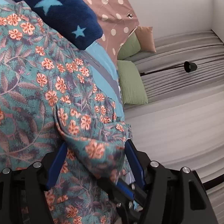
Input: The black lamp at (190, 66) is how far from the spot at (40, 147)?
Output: Roughly 1.374 m.
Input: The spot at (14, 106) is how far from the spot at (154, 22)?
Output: Roughly 1.655 m.
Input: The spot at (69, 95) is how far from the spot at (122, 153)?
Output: Roughly 0.103 m.
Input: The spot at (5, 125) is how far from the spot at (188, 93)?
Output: Roughly 1.457 m.
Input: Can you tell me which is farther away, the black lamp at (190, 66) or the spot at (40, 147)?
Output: The black lamp at (190, 66).
